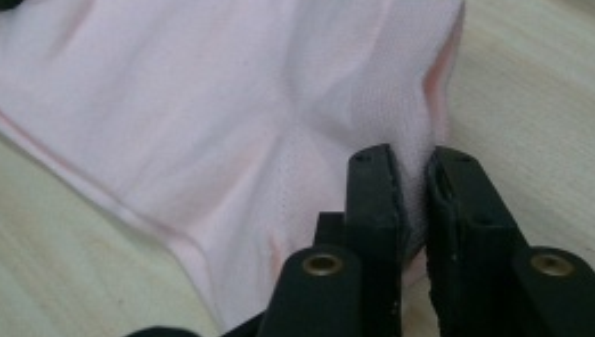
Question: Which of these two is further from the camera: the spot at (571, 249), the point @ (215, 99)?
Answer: point @ (215, 99)

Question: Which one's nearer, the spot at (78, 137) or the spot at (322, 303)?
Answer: spot at (322, 303)

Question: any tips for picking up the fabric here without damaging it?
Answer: Pinch a raised fold with light force and lift slowly so the knit doesn't snag or stretch.

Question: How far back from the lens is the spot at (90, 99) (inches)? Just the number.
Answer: 6.6

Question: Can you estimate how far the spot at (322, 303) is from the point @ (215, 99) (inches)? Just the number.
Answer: 3.8

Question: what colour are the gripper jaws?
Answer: The gripper jaws are black.

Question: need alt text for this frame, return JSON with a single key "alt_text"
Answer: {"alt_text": "Close-up of a robot gripper pinching a fold of pale pink fabric on a light wood-look surface"}

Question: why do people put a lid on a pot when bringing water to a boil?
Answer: The lid traps heat and steam, so the water boils faster and uses less energy.

